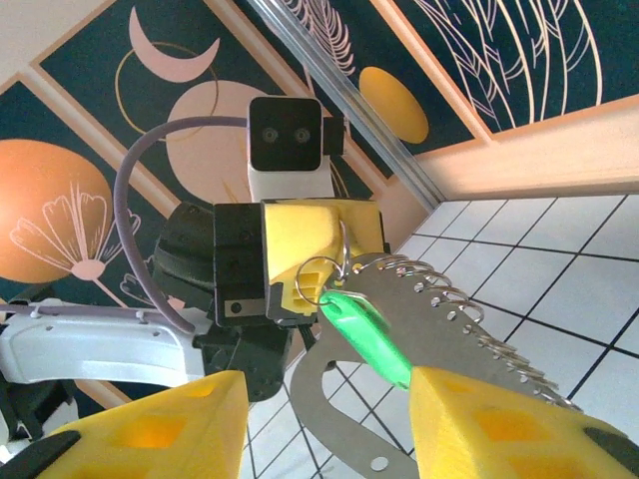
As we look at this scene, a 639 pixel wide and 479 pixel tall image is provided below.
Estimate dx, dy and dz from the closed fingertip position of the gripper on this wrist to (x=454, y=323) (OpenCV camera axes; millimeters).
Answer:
(42, -9, 34)

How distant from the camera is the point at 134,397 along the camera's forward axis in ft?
2.54

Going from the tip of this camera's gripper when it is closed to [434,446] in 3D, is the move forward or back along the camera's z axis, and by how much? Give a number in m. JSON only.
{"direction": "back", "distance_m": 0.019}

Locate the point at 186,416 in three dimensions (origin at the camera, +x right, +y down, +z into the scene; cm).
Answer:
(-2.3, 3.0, 6.9)

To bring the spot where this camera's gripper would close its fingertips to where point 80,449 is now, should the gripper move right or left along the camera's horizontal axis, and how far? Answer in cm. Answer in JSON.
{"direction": "left", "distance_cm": 3.8}

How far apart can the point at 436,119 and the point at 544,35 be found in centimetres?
26.6

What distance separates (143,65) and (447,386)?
84.2 centimetres

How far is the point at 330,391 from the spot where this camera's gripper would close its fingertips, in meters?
0.56

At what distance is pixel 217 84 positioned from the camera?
2.565 feet

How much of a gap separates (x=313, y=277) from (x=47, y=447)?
0.355 ft

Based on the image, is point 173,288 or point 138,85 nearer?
point 173,288

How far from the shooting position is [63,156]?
72.2 centimetres

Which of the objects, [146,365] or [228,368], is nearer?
[228,368]

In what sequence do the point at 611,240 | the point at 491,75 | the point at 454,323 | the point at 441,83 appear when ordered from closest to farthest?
the point at 454,323 < the point at 611,240 < the point at 491,75 < the point at 441,83

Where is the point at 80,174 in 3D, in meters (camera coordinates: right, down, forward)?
(-0.447, -0.130, 0.732)

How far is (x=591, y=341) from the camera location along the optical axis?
1.189 ft

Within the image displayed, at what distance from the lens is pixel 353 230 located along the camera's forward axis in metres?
0.15

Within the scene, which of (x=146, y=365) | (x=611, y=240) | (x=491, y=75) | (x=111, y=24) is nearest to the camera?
(x=146, y=365)

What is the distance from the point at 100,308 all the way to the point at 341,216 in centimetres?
29.4

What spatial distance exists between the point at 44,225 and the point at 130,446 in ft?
2.68

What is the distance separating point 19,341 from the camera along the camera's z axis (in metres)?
0.32

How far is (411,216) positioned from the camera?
0.90m

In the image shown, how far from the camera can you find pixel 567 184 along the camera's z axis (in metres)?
0.56

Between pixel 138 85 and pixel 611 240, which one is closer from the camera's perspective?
pixel 611 240

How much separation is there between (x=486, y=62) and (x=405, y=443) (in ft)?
1.58

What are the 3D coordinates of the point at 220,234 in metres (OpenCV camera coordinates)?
(-0.053, -0.005, 0.211)

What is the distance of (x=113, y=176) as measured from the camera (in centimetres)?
74.7
